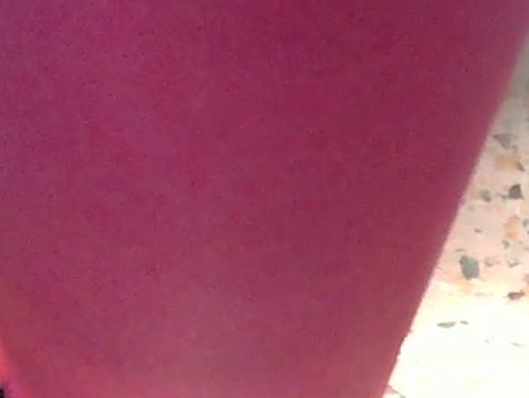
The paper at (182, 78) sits three inches from the camera.
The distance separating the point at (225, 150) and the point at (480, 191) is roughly one inch.
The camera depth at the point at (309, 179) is three inches.
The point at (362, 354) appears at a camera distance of three inches.
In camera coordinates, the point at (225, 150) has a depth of three inches.
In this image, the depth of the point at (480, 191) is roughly three inches.
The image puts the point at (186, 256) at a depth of three inches.
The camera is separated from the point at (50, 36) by three inches.
